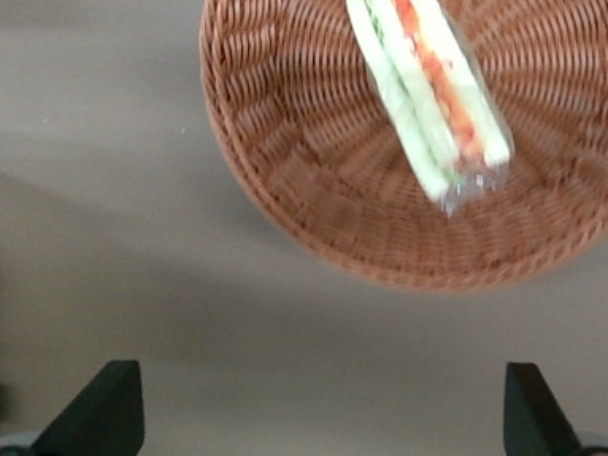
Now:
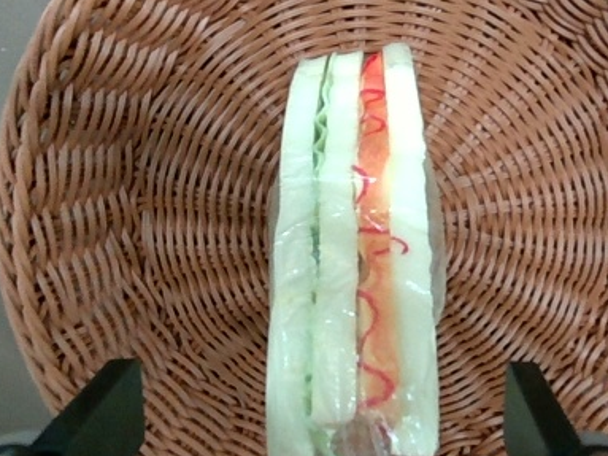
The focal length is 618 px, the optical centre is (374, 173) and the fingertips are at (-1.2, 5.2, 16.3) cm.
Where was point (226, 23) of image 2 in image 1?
out of view
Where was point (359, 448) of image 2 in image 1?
[469, 168]
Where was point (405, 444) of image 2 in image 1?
[491, 157]
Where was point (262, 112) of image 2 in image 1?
[339, 33]
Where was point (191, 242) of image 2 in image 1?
[338, 132]
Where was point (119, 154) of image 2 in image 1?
[273, 101]
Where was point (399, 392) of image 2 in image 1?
[477, 132]
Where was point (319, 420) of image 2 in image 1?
[443, 165]
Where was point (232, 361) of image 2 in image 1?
[396, 191]
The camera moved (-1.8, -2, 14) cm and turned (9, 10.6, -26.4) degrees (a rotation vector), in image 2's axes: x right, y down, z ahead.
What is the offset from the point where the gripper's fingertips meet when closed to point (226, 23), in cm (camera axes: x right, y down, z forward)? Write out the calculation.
In image 1: out of view, so can't triangulate
Depth ~ 26.1 cm
Right of the camera = (x - centre x) * depth / focal length = (226 - 374) * 26.1 / 618 = -6.3 cm
Down from the camera = (y - centre y) * depth / focal length = (23 - 173) * 26.1 / 618 = -6.3 cm
Offset = (right, down, depth) - fingertips = (-6.3, -6.3, 26.1) - (-1.2, 5.2, 16.3) = (-5.1, -11.5, 9.8) cm
Between the fingers? no
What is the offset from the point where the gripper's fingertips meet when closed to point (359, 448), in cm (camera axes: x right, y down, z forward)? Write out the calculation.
In image 1: (469, 168)
Lens distortion: small
Without the rotation = (469, 168) rotated by (-9, -10.6, 26.4) degrees = (328, 279)
Disparity in y = 279 - 448 = -169 px
Pixels from centre = 279 - 173 = 106 px
Depth = (focal length * move down - pixels from centre * move ahead) / disparity = (618 * (-2) - 106 * 14) / (-169) = (-1236 - 1484) / (-169) = -2720 / (-169) = 16.1 cm
Right of the camera = (x - centre x) * depth / focal length = (359 - 374) * 16.1 / 618 = -0.4 cm
Down from the camera = (y - centre y) * depth / focal length = (448 - 173) * 16.1 / 618 = 7.2 cm
Offset = (right, down, depth) - fingertips = (-0.4, 7.2, 16.1) - (-1.2, 5.2, 16.3) = (0.8, 2.0, -0.2) cm
Between the fingers? no
